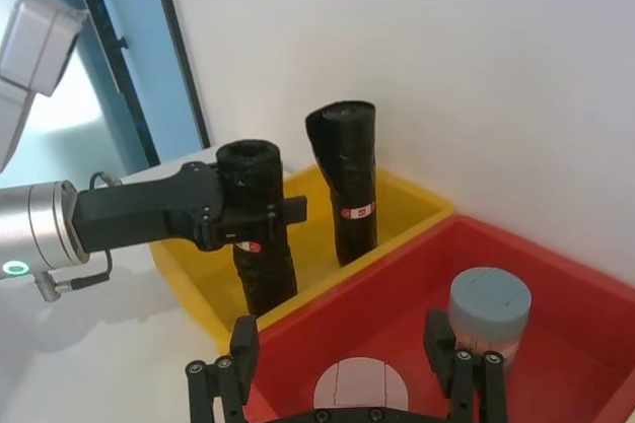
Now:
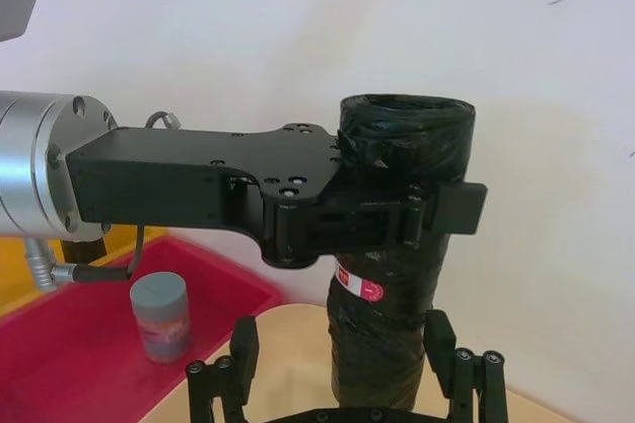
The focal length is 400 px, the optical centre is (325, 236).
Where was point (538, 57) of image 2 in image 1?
out of view
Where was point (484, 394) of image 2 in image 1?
on the gripper
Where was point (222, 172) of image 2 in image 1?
moved
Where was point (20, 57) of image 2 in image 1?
[286, 23]
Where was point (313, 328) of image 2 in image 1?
out of view
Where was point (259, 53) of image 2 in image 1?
out of view
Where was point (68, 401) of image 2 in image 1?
out of view
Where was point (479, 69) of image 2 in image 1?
out of view
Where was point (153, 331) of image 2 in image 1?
hidden
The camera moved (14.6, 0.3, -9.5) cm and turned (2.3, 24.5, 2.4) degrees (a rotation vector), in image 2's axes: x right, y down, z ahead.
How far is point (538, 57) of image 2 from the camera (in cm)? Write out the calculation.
Match in image 1: out of view, so can't triangulate
Depth: about 22.3 cm
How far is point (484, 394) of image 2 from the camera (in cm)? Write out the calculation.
Match in image 1: it moves with the camera, so can't triangulate
Depth: about 13.7 cm
